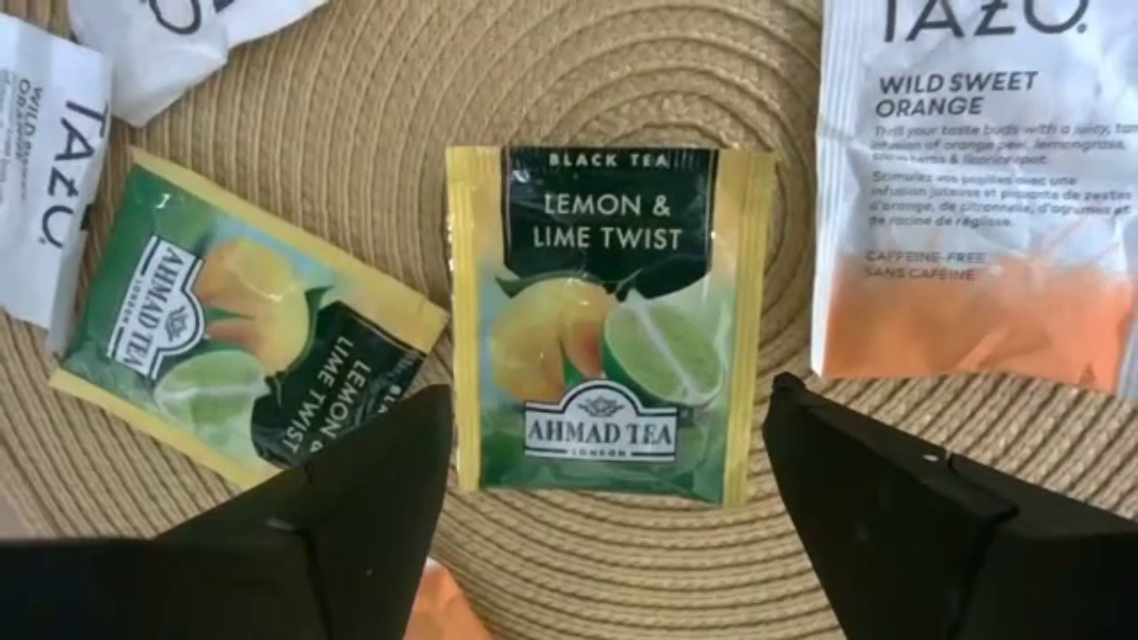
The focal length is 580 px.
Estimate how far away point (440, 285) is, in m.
0.14
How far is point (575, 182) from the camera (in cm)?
12.2
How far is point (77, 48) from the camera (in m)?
0.12
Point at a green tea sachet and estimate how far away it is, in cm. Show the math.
Pixel: (610, 237)
Opposite edges: (594, 489), (612, 150)
Size in pixels = sqrt((612 - 594)^2 + (489 - 150)^2) = 339 px
True size ≈ 7.5 cm
Distance = focal length * true size / size in pixels = 580 * 7.5 / 339 = 12.8 cm
